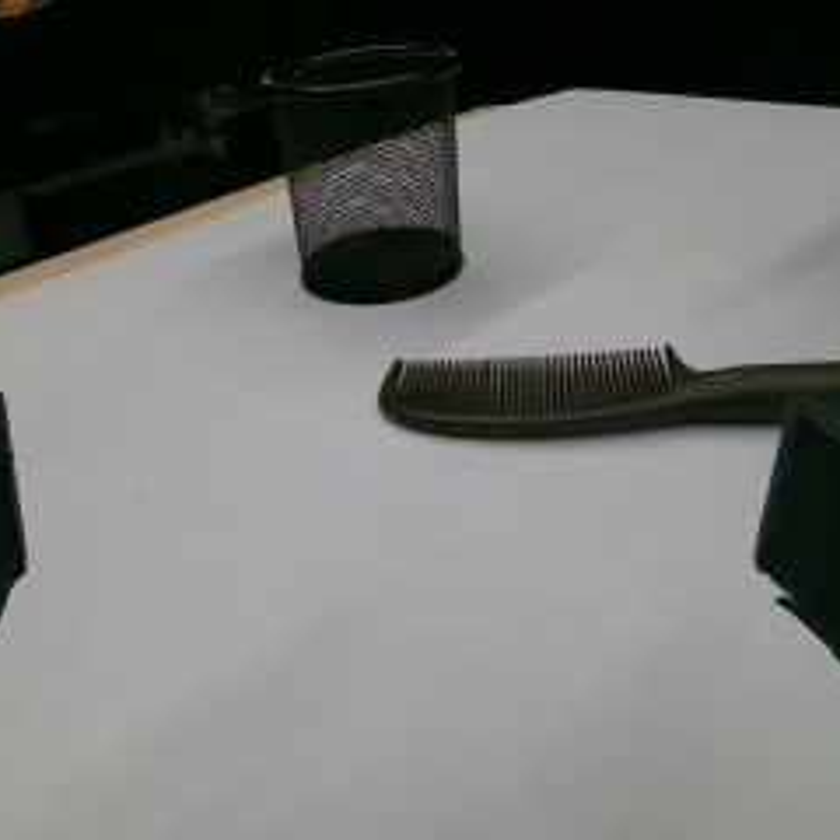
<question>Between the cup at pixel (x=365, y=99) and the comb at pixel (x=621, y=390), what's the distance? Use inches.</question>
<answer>approximately 6.4 inches</answer>
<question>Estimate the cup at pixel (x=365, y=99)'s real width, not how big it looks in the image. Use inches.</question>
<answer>approximately 3.1 inches</answer>
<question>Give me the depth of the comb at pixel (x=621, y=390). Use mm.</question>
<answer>approximately 271 millimeters</answer>
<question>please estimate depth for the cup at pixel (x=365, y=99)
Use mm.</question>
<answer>approximately 322 millimeters</answer>
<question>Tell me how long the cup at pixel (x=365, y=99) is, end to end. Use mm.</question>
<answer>approximately 123 millimeters</answer>
